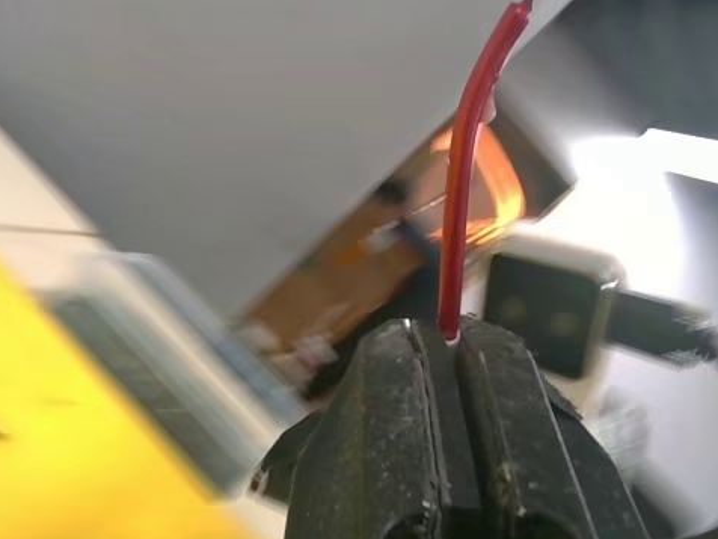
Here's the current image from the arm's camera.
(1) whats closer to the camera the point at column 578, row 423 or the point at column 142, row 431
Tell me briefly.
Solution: I'd say the point at column 578, row 423.
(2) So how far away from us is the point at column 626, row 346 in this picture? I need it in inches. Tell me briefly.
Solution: That's 7.3in.
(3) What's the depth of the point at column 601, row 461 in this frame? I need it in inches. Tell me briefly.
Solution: Roughly 2.5in.
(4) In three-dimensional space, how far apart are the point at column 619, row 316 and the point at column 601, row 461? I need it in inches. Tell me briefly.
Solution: Somewhere around 5.3in.
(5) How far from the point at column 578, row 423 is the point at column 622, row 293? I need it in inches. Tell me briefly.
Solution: roughly 5.1in
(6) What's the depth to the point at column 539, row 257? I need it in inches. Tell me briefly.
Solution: 7.5in from the camera.
